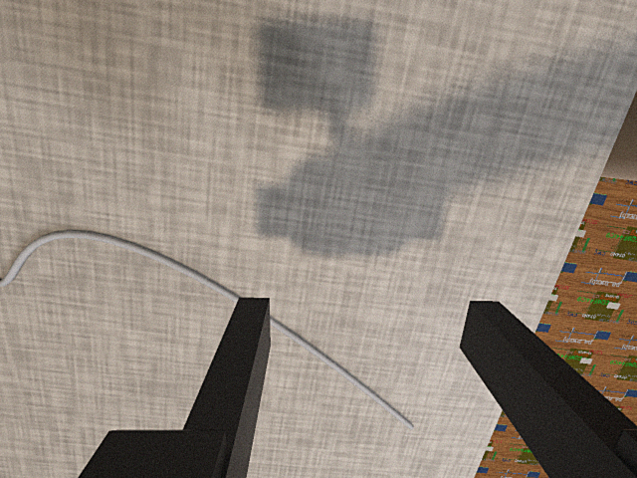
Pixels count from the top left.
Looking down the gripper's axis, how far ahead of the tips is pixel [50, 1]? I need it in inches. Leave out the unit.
4.1
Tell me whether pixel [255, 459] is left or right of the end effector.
left
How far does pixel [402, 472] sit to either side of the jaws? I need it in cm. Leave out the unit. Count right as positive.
+6.1
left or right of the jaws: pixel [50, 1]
left
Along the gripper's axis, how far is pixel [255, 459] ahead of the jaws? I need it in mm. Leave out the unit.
92
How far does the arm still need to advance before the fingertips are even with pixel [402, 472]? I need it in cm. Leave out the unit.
9.1
